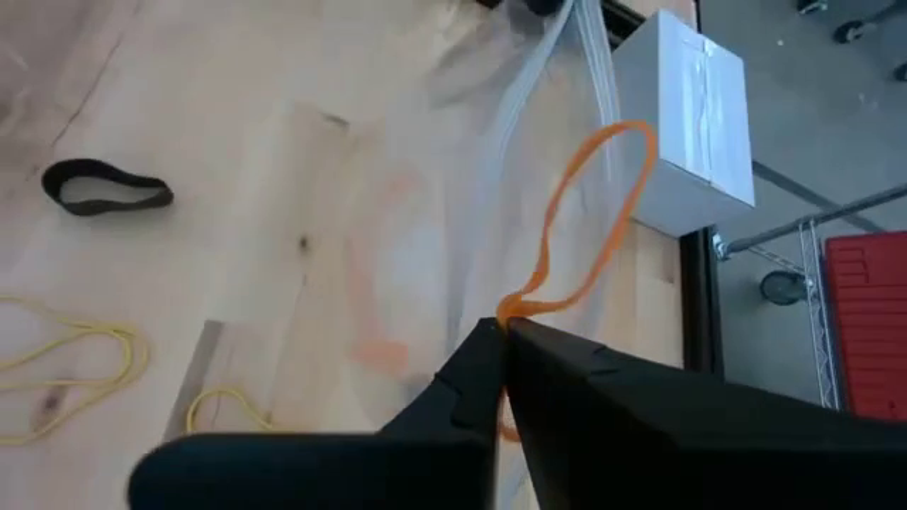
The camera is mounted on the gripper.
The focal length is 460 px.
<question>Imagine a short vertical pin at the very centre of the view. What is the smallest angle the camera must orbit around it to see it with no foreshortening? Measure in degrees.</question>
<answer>60°</answer>
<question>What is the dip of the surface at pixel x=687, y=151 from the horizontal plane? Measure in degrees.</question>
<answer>1°</answer>
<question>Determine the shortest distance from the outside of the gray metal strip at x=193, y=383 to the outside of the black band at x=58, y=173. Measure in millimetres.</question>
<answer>68 millimetres</answer>
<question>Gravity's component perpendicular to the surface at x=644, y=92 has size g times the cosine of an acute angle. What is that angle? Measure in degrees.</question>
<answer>90°</answer>
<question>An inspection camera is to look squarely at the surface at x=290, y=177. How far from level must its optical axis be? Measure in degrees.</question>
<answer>90°</answer>
